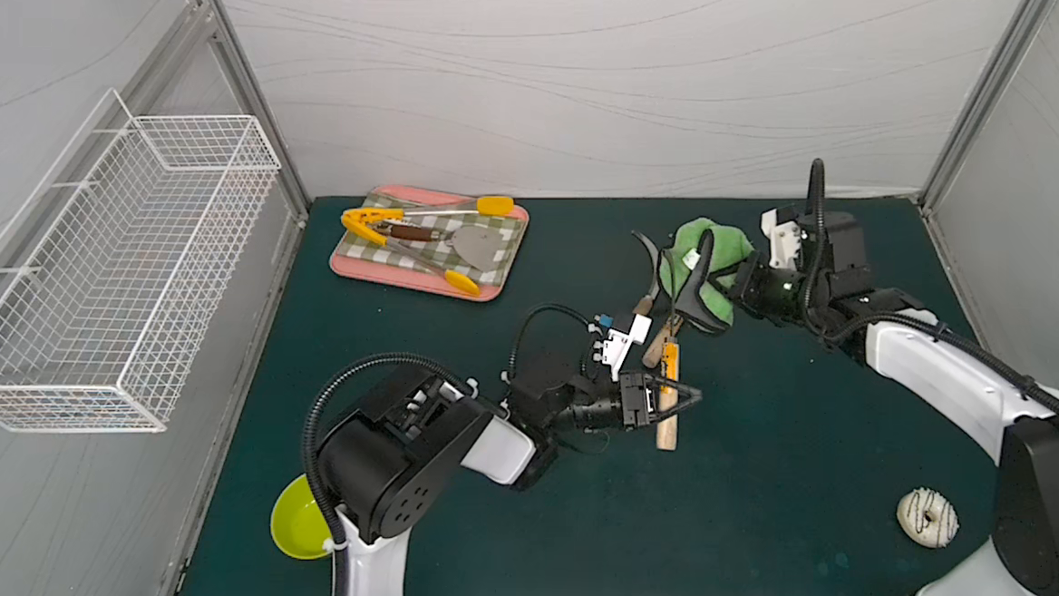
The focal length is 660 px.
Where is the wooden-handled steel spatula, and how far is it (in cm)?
(474, 246), 115.0 cm
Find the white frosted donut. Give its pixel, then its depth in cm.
(924, 514), 84.6 cm
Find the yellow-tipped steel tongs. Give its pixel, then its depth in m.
(364, 220), 1.162 m
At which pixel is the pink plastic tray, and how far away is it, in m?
(439, 279), 1.107 m
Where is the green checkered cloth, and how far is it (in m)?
(432, 238), 1.150 m
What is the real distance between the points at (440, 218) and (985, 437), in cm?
91.7
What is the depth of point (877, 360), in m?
0.639
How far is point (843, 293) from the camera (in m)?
0.704
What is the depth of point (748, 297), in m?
0.793
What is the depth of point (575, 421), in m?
0.774
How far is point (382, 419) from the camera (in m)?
0.535
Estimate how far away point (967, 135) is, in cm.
114.0
